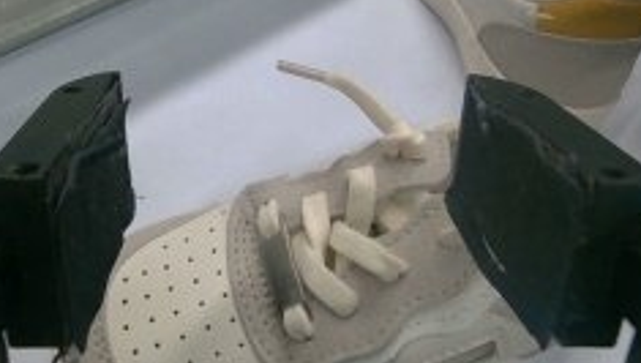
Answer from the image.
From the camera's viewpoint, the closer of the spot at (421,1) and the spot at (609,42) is the spot at (609,42).
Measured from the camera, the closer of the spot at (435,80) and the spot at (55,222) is the spot at (55,222).
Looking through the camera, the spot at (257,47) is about 265 millimeters away.
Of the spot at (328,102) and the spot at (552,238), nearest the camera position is the spot at (552,238).
